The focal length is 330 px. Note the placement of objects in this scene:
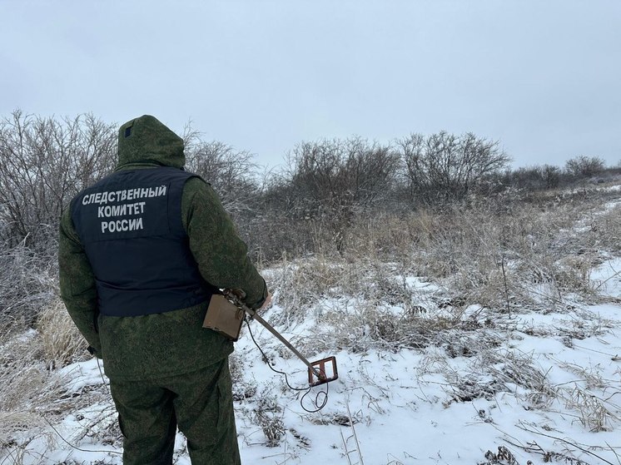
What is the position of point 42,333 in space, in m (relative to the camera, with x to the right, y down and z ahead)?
(-3.07, 1.17, 3.83)

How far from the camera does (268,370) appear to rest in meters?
3.15

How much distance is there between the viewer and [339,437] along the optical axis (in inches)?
86.9

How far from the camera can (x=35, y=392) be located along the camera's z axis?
2764 millimetres

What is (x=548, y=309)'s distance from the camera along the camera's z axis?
3.61 m

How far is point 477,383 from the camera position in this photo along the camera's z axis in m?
2.55

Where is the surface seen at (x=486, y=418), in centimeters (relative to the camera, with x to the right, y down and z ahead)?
(117, 124, 221)

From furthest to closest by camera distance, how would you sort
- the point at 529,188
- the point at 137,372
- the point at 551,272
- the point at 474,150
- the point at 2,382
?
the point at 529,188 → the point at 474,150 → the point at 551,272 → the point at 2,382 → the point at 137,372

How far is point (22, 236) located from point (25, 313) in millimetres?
2839

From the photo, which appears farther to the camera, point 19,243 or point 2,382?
point 19,243

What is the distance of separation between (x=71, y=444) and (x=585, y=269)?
542cm

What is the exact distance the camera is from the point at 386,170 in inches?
461

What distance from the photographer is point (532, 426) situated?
2086mm

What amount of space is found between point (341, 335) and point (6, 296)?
4.77 metres

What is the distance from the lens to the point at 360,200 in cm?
967

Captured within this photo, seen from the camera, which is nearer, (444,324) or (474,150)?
(444,324)

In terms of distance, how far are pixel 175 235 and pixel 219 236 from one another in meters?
0.17

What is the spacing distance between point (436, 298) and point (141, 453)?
356 cm

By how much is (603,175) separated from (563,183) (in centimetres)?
965

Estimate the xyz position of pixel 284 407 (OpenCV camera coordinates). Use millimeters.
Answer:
(-203, 1351, 2576)

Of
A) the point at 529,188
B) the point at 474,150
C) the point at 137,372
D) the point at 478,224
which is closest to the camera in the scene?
the point at 137,372

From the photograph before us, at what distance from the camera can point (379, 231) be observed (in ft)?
23.0
